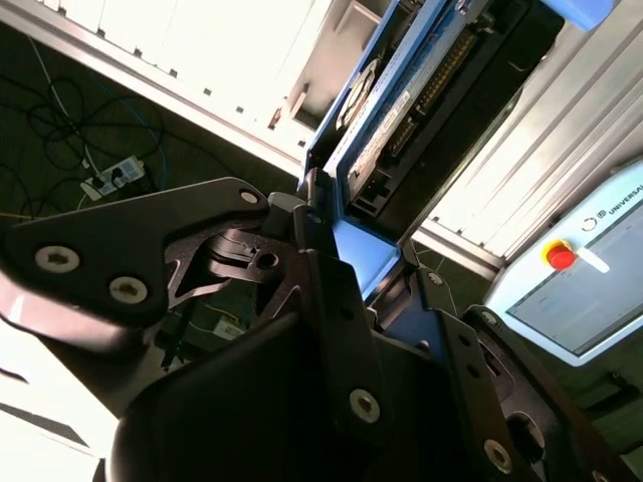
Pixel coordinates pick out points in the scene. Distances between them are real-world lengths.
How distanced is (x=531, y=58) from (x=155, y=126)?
1.372 metres

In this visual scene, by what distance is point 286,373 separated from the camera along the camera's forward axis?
0.237ft

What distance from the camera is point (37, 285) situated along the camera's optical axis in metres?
0.061

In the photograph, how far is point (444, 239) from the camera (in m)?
0.536

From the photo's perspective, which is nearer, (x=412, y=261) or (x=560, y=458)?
(x=560, y=458)

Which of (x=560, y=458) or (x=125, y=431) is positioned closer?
(x=125, y=431)

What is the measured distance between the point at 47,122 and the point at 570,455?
1593 mm

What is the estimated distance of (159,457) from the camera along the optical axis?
52mm

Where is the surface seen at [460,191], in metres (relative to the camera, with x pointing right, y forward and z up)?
(0.176, 0.498, 0.060)

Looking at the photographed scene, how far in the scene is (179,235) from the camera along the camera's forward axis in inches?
3.40

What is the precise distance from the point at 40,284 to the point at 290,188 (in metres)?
1.362

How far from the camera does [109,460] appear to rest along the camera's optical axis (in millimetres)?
53

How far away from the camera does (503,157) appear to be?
1.556 feet

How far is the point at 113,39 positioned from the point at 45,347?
451 millimetres

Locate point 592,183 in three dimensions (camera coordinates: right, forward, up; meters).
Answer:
(0.338, 0.489, 0.069)

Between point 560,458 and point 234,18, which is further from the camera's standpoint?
point 234,18

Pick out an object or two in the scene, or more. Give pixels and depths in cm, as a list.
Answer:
- disk [402, 100]: 12.8 cm

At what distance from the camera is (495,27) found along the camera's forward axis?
106 millimetres
